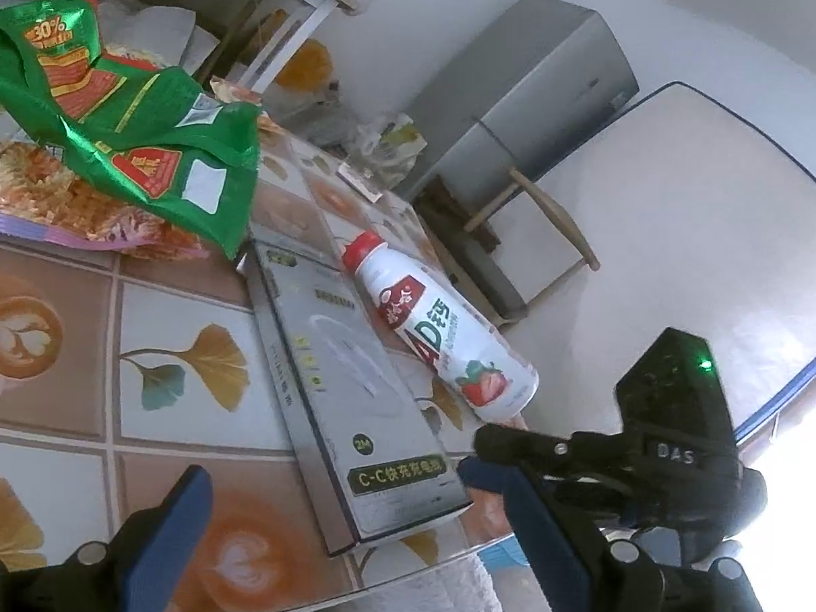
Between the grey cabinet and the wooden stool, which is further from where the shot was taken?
The grey cabinet.
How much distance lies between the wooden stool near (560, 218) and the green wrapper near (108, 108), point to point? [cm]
134.9 centimetres.
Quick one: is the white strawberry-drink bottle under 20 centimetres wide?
Yes.
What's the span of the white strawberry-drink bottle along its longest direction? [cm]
19.9 centimetres.
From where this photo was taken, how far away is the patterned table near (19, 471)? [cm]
10.3 centimetres.
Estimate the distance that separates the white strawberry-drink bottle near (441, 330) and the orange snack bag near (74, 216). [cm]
26.6 centimetres.
